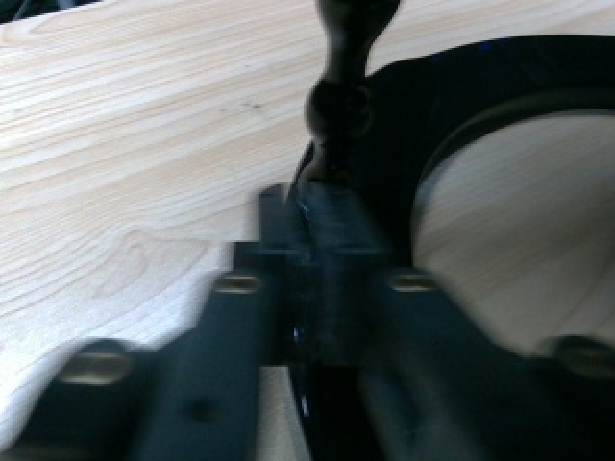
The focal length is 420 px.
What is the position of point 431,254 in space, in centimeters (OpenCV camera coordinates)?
(4.0, 0.8, 13.9)

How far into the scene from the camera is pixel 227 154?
0.541ft

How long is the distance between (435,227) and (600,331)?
0.181 feet

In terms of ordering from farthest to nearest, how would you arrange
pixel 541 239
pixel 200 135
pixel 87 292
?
pixel 200 135 > pixel 541 239 > pixel 87 292

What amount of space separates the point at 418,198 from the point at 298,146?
51 millimetres

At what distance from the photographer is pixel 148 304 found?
125 mm

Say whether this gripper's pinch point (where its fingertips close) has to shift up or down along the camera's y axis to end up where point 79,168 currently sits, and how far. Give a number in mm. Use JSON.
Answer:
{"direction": "up", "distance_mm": 27}

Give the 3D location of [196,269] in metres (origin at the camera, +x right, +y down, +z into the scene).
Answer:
(-0.036, 0.013, 0.133)

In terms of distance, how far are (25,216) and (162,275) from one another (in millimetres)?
60

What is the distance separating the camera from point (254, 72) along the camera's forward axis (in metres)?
0.198

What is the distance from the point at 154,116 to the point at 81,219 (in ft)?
0.195

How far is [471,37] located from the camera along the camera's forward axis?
0.727 feet

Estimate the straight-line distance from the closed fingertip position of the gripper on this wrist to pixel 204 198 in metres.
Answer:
0.056

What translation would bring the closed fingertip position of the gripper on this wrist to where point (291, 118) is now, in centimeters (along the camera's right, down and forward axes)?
(-0.7, -5.0, 6.8)

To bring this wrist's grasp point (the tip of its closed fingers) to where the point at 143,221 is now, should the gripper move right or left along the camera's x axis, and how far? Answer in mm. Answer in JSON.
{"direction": "left", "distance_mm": 58}

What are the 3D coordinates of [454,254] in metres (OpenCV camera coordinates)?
(0.048, 0.008, 0.142)

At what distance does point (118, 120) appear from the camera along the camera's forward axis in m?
0.175

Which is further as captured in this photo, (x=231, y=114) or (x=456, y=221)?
(x=231, y=114)

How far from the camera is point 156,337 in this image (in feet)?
0.379

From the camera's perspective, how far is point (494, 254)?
143 mm

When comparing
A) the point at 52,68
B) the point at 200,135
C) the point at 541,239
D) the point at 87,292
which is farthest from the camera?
the point at 52,68

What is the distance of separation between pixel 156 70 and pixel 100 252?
106 mm

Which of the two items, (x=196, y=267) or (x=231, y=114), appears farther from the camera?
(x=231, y=114)

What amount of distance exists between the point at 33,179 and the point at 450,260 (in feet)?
0.512

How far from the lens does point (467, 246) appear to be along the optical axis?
14.5cm

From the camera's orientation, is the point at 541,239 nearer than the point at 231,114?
Yes

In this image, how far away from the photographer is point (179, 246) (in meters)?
0.138
